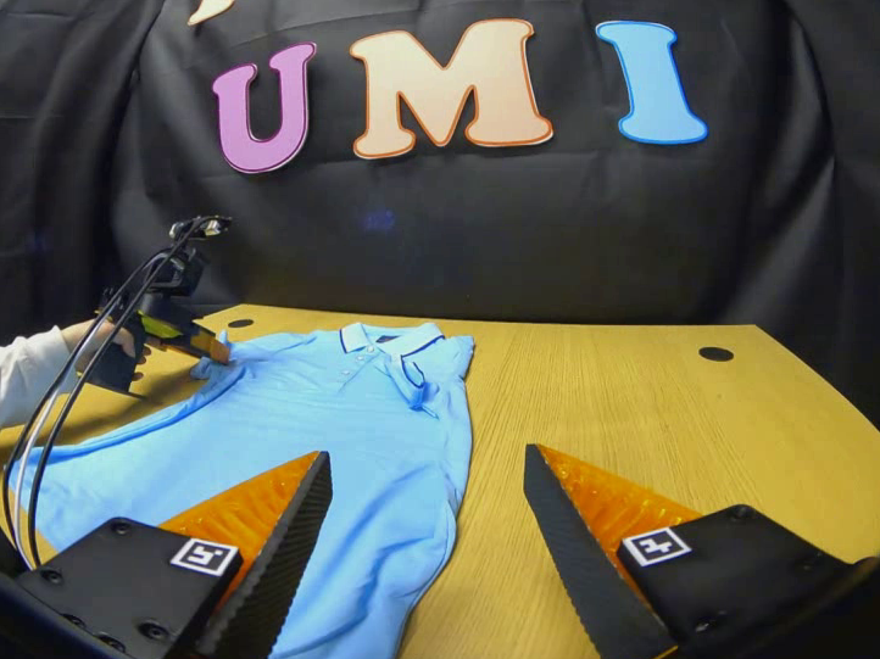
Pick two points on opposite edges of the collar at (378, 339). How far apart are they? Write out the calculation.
Actual size ≈ 15.3 cm
Edges: (340, 339), (435, 340)
Apparent size = √((435 − 340)² + (340 − 339)²) = 95 px
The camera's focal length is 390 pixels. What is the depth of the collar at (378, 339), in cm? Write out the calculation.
Depth = focal length × actual size ÷ apparent size = 390 × 15.3 ÷ 95 = 62.8 cm
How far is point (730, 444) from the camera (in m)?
0.26
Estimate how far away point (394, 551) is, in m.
0.21
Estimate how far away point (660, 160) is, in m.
0.55
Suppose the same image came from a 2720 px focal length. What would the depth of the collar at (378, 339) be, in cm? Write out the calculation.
Depth = focal length × actual size ÷ apparent size = 2720 × 15.3 ÷ 95 = 438.1 cm
